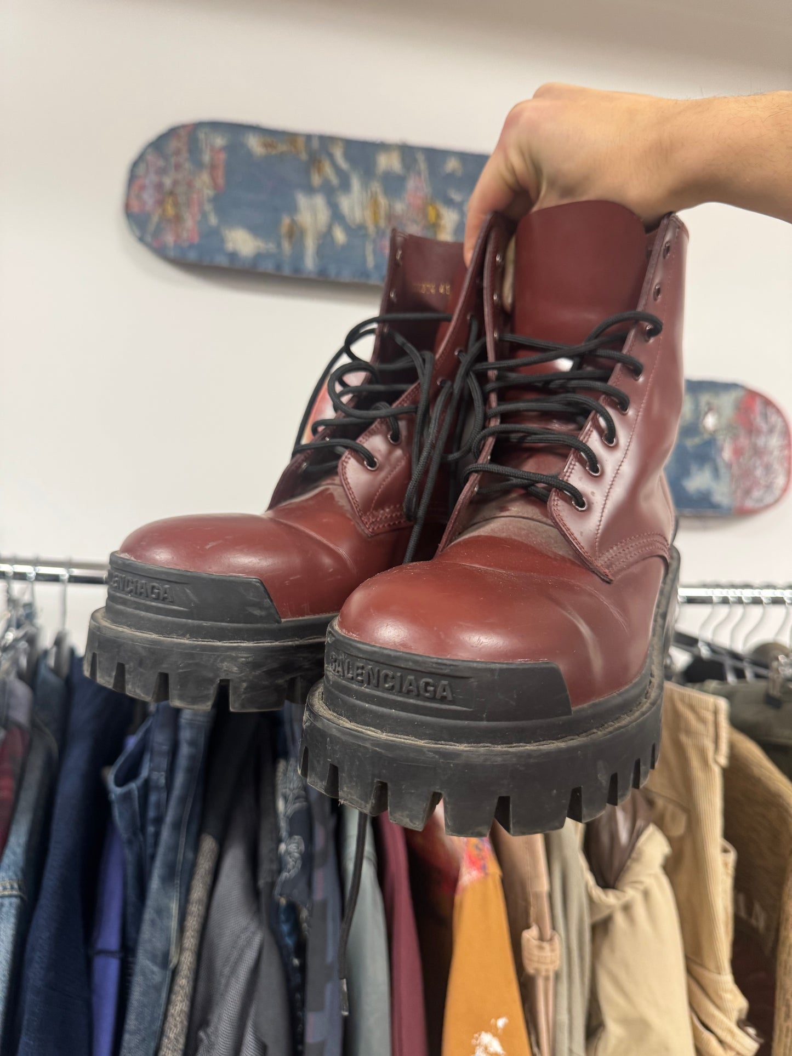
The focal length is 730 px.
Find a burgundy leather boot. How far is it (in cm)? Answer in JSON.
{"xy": [528, 555], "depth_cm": 28.3}
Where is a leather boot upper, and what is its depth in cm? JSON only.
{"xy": [558, 540], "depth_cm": 29.9}
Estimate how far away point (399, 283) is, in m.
0.387
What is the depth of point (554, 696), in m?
0.246
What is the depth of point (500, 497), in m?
0.326
